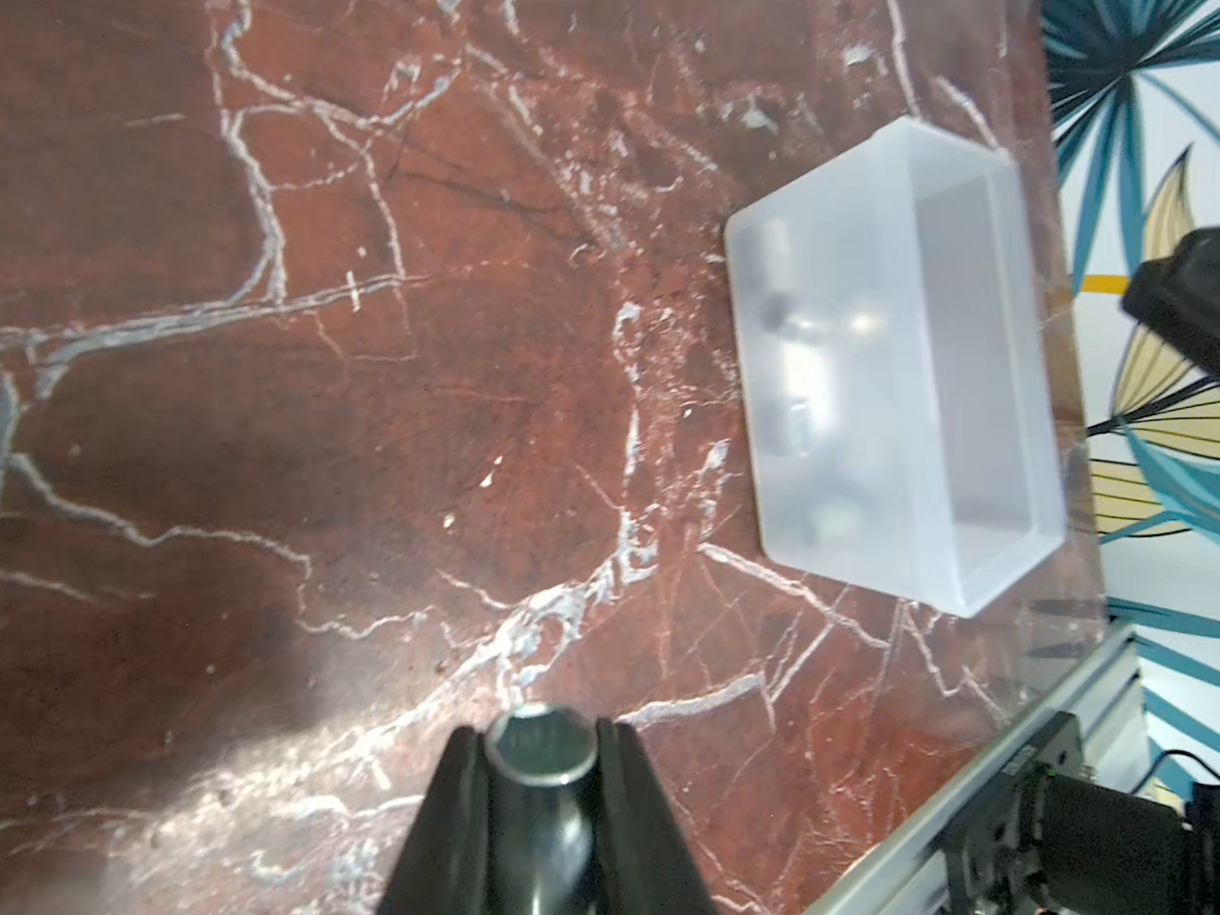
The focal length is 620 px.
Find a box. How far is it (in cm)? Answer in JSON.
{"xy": [805, 383], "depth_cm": 22.2}
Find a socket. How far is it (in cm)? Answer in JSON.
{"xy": [538, 823], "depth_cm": 7.4}
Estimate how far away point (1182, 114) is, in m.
0.532
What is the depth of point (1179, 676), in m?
0.540
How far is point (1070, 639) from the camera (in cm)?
46.3
